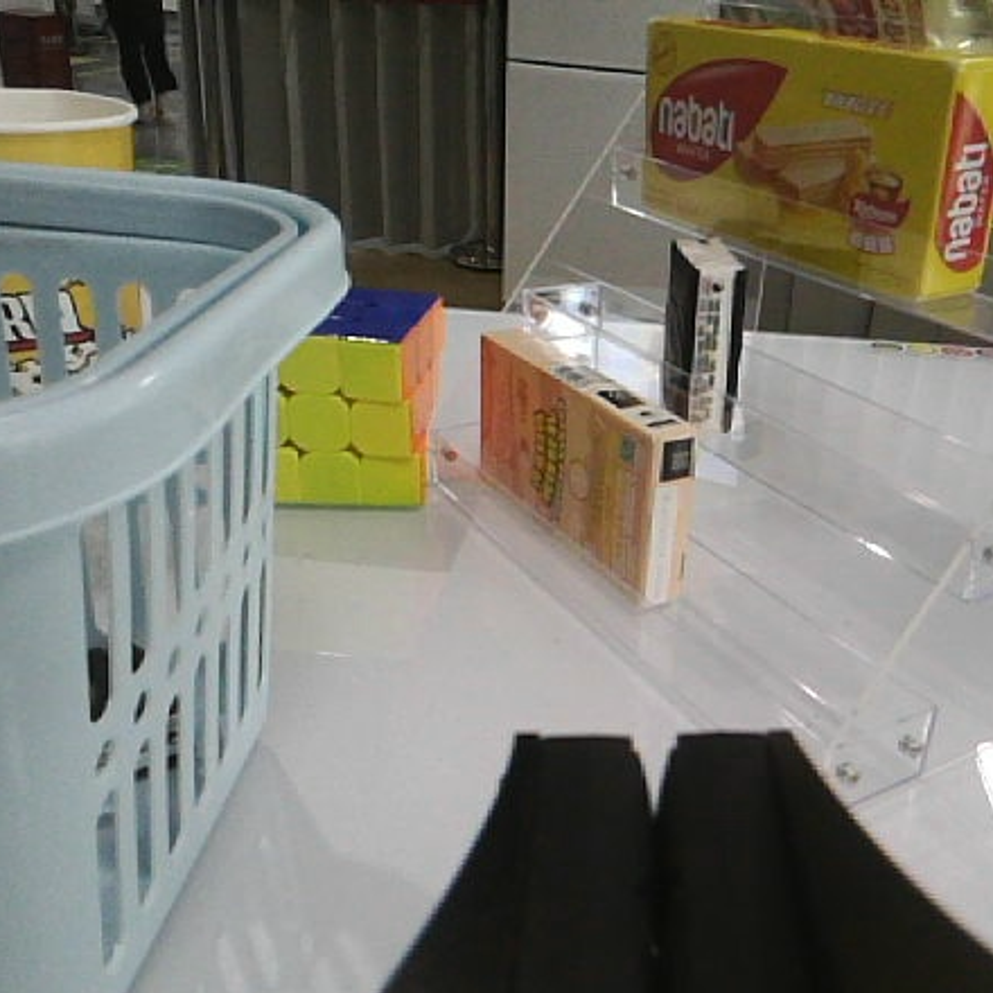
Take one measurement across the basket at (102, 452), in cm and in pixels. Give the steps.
Physical span ≈ 23.8 cm
Edge pixels: (134, 174), (134, 982)
Span in pixels = 982 - 174 = 808 px
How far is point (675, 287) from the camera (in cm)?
48.9
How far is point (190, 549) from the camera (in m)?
0.281
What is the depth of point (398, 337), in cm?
53.2
